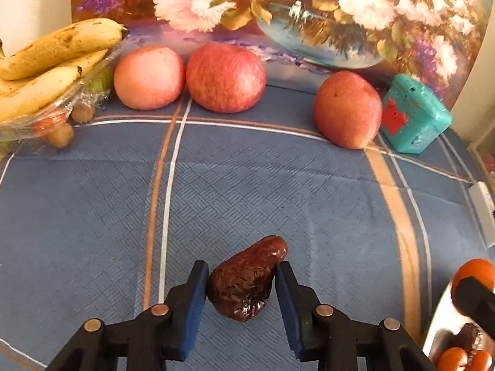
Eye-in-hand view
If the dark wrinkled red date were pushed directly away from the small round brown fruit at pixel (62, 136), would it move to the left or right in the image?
right

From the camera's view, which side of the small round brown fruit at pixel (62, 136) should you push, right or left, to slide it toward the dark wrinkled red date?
left

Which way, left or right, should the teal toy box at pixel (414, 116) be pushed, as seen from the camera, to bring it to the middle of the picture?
left

